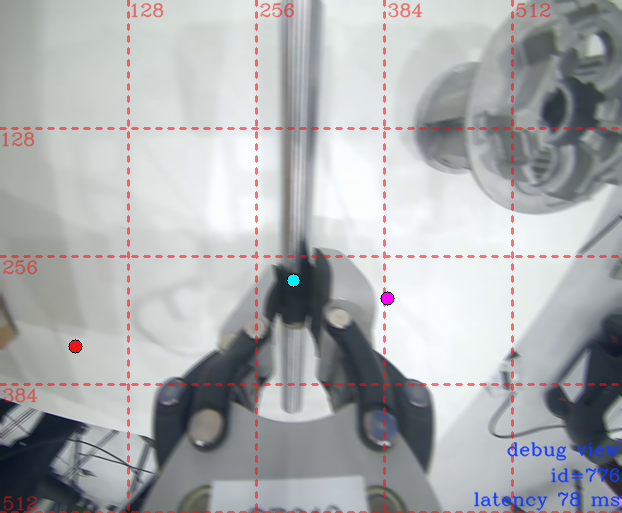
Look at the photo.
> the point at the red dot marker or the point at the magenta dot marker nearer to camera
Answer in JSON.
{"answer": "point at the magenta dot marker"}
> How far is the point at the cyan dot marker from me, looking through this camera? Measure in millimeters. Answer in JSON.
{"answer_mm": 113}
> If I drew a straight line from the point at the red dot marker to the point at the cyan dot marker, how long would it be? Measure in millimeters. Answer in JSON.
{"answer_mm": 218}
